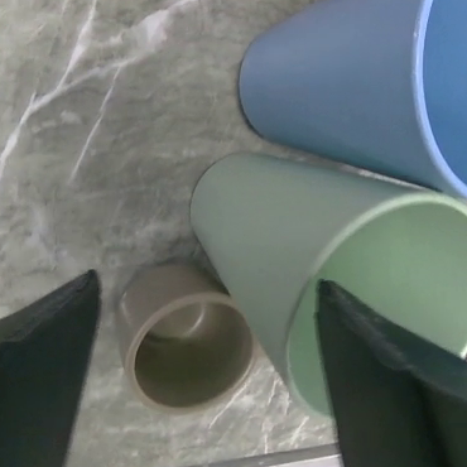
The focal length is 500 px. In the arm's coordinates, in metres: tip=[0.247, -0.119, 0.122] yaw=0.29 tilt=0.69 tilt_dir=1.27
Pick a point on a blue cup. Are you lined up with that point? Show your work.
Blue cup: at (451, 73)
Where the gripper would land if lowered straight down: (123, 197)
Error right in the image ≈ 0.121 m
Error up in the image ≈ 0.061 m
Image right, in the arm's axes = (cos(yaw), sin(yaw)) = (cos(0.29), sin(0.29)) = (0.958, 0.286)
Image up, in the arm's axes = (-sin(yaw), cos(yaw)) = (-0.286, 0.958)
Move = error right × image right + error up × image up = 0.121 × (0.958, 0.286) + 0.061 × (-0.286, 0.958) = (0.098, 0.093) m
Goal = tip + move = (0.247, -0.119) + (0.098, 0.093) = (0.345, -0.026) m
Length of the move = √(0.098² + 0.093²) = 0.135 m
Lined up (within 0.02 m)? 0.135 ≥ 0.02, so no
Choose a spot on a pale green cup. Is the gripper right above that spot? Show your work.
Pale green cup: at (280, 226)
Where the gripper would land if lowered straight down: (123, 197)
Error right in the image ≈ 0.032 m
Error up in the image ≈ 0.012 m, after correcting for the viewing angle (in raw pixels, the point is below the landing spot)
Image right, in the arm's axes = (cos(yaw), sin(yaw)) = (cos(0.29), sin(0.29)) = (0.958, 0.286)
Image up, in the arm's axes = (-sin(yaw), cos(yaw)) = (-0.286, 0.958)
Move = error right × image right + error up × image up = 0.032 × (0.958, 0.286) + 0.012 × (-0.286, 0.958) = (0.027, 0.021) m
Goal = tip + move = (0.247, -0.119) + (0.027, 0.021) = (0.274, -0.098) m
Length of the move = √(0.027² + 0.021²) = 0.034 m
Lined up (within 0.02 m)? 0.034 ≥ 0.02, so no
